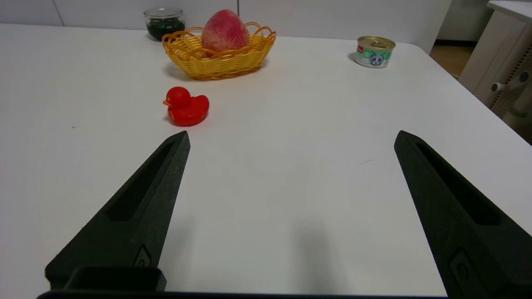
Q1. Give me the width of the toy duck, please. Tell me briefly.
A1. Side to side, the width of the toy duck is about 5.0 cm.

Q2. Please report the distance between the lens and the toy duck. Tell me briefly.
A2. From where the picture was taken, the toy duck is about 31.4 cm away.

